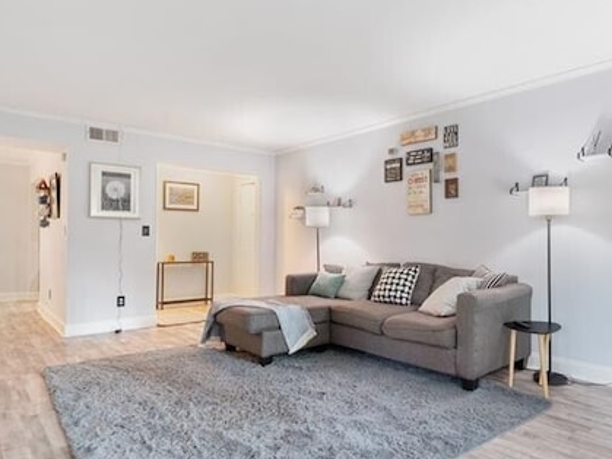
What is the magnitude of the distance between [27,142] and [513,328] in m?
5.09

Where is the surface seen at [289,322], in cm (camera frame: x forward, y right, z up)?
(386, -12, -79)

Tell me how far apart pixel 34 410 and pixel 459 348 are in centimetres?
272

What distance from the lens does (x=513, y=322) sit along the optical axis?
10.2ft

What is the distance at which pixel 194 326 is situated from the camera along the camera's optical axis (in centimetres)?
564

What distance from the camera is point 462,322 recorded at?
294 cm

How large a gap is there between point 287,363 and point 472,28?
114 inches

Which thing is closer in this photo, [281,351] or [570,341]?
[570,341]

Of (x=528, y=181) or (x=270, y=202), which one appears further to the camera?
(x=270, y=202)

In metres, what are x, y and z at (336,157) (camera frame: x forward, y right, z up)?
(5.57, 0.41, 0.90)

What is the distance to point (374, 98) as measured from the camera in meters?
4.05

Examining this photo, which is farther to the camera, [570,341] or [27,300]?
[27,300]

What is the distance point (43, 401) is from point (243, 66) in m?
2.64

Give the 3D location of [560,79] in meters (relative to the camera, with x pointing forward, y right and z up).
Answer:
(3.30, 2.01, 1.19)

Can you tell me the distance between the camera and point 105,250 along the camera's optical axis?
542 centimetres

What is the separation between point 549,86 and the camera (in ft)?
11.1

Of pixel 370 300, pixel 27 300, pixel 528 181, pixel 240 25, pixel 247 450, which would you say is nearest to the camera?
pixel 247 450

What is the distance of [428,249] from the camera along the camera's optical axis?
436 cm

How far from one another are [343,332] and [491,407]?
1.58 m

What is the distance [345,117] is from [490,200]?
5.86 ft

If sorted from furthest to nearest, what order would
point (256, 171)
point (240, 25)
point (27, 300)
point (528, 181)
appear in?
point (27, 300), point (256, 171), point (528, 181), point (240, 25)

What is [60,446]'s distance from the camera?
8.05ft

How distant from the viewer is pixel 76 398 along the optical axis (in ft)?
10.2
